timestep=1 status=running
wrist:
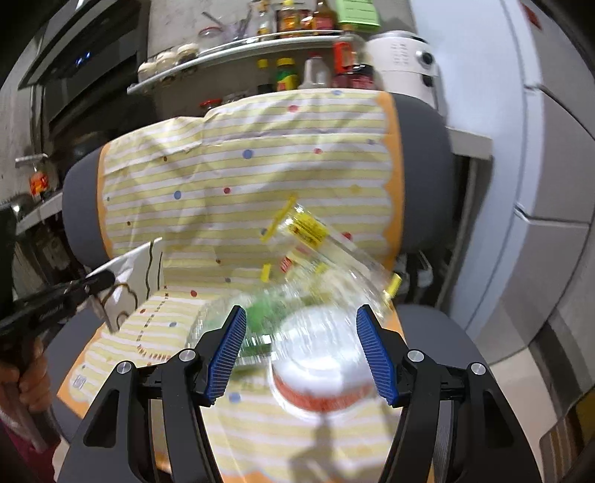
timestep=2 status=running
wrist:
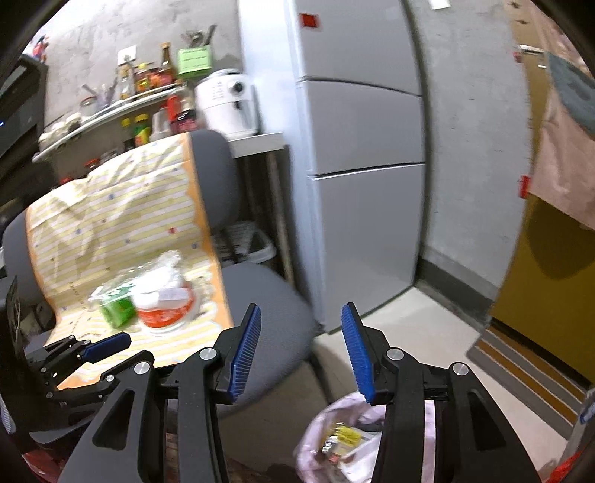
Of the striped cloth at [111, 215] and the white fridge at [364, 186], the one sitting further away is the white fridge.
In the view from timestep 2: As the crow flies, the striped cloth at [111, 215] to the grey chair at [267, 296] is 0.43 m.
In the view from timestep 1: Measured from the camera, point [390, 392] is 0.06 m away.
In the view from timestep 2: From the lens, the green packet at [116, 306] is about 0.33 m away.
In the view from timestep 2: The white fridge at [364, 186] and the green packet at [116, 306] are 0.71 m apart.
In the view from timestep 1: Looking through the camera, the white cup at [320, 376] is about 0.19 m away.
